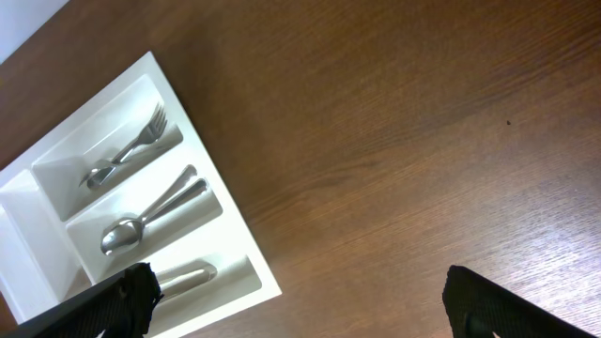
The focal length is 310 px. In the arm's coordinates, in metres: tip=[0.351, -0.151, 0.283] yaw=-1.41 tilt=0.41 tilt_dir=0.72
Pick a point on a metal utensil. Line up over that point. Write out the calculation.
Metal utensil: pixel (122, 238)
Where the gripper would land: (352, 176)
Gap right in the picture ~ -0.328 m
Gap up in the picture ~ -0.100 m
Picture right, in the arm's axes = (cos(yaw), sin(yaw)) = (cos(-1.41), sin(-1.41)) = (0.160, -0.987)
Picture up, in the arm's axes = (-sin(yaw), cos(yaw)) = (0.987, 0.160)
Move = gap right * picture right + gap up * picture up = -0.328 * (0.160, -0.987) + (-0.100) * (0.987, 0.160) = (-0.151, 0.308) m
Target = tip + move = (0.351, -0.151) + (-0.151, 0.308) = (0.200, 0.157) m
Length of the move = sqrt((-0.151)**2 + 0.308**2) = 0.343 m
Lined up before moving (within 0.02 m)? 0.343 >= 0.02, so no
